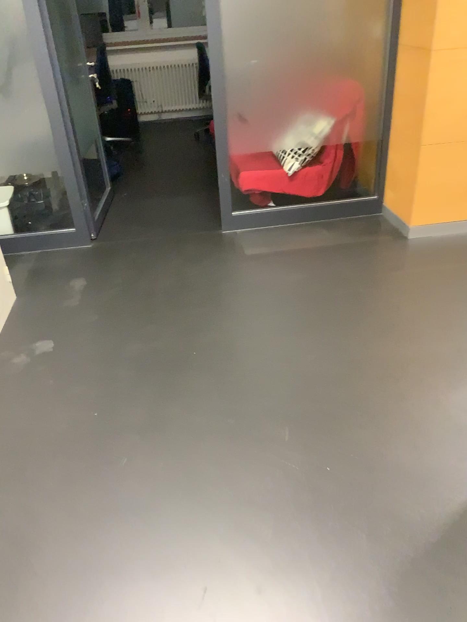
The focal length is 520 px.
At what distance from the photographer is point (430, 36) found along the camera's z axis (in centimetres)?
282

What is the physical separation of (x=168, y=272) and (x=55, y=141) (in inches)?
41.9

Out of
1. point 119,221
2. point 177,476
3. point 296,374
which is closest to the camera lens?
point 177,476

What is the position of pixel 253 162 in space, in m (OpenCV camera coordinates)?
(0.14, -0.95, 3.48)

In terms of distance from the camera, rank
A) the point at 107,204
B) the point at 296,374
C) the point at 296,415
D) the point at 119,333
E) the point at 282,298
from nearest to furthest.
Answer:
1. the point at 296,415
2. the point at 296,374
3. the point at 119,333
4. the point at 282,298
5. the point at 107,204

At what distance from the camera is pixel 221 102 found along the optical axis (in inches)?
124

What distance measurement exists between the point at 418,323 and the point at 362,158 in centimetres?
162

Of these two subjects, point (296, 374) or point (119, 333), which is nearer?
point (296, 374)

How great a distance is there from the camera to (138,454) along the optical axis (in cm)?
185

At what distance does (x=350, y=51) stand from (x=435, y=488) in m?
2.59

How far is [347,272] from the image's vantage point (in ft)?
9.65

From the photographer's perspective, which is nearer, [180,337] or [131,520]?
[131,520]

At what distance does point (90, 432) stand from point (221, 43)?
2291mm

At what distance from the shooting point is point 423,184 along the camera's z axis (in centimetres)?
313

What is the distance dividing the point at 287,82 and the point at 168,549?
2709 mm

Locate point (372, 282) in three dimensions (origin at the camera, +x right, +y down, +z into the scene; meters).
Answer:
(0.76, -0.12, 2.82)

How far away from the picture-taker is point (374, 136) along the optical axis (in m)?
3.47

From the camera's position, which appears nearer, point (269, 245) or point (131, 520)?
point (131, 520)

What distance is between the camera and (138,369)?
2285 mm

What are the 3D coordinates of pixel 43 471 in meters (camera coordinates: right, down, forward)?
(-0.66, 0.59, 1.81)

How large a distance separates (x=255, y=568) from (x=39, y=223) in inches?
114

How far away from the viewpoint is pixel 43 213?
11.9ft

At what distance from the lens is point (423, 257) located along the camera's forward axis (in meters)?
3.05
